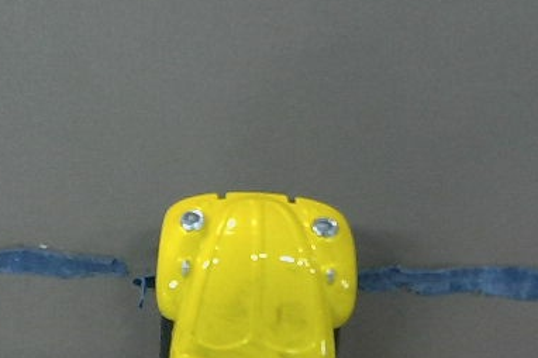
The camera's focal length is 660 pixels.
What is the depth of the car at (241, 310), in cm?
15.0
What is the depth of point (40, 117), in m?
0.205
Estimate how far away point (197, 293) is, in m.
0.144
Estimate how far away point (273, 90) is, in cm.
20.0
